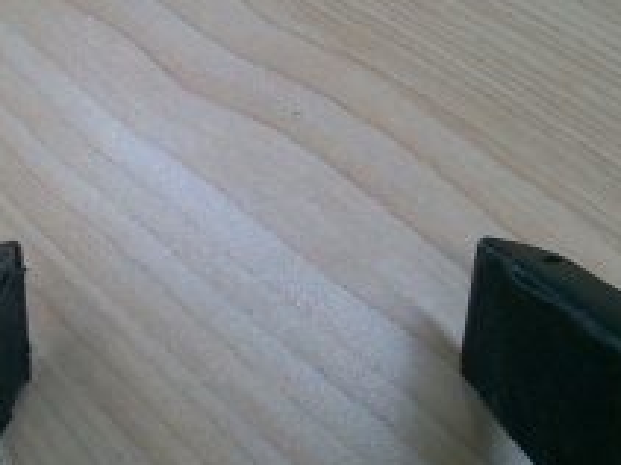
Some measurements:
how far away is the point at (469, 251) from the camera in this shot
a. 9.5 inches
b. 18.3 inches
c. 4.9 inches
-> c. 4.9 inches
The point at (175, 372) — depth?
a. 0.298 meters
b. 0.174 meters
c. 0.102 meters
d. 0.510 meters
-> c. 0.102 meters
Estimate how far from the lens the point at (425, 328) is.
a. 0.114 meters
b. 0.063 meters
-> a. 0.114 meters
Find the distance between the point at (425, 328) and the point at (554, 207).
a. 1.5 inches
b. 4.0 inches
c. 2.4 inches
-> a. 1.5 inches
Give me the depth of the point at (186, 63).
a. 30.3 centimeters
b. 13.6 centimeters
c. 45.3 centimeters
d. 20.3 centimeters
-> b. 13.6 centimeters
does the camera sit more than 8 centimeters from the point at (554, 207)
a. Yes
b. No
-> a. Yes
